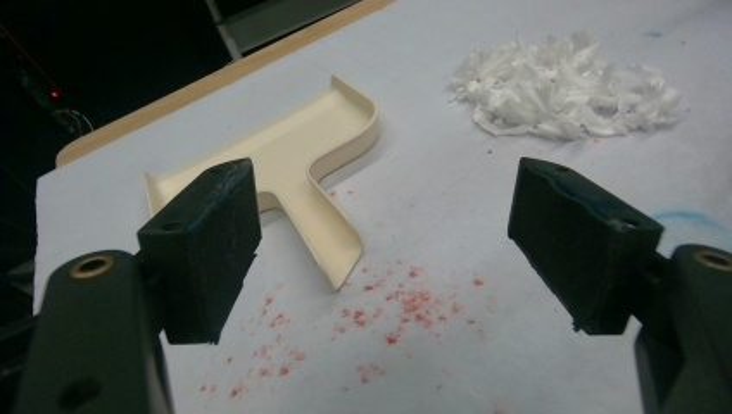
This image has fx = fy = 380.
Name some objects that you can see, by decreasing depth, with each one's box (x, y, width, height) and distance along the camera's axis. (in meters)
- beige plastic dustpan: [145, 78, 233, 212], 0.289 m
- white shredded paper pile: [452, 33, 228, 107], 0.273 m

